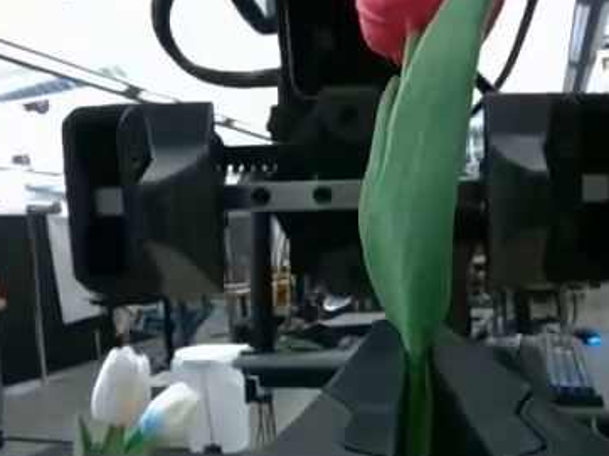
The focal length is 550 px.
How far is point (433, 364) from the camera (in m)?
0.087
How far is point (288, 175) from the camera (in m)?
0.180
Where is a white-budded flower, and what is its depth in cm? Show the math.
Location: (120, 389)
Endpoints: (111, 423), (135, 351)
Size in the image = √((135 − 111)² + (423 − 351)²) = 76 px
True size ≈ 4.7 cm
Distance = focal length × true size / size in the image = 550 × 4.7 / 76 = 34.0 cm
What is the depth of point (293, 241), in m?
0.188
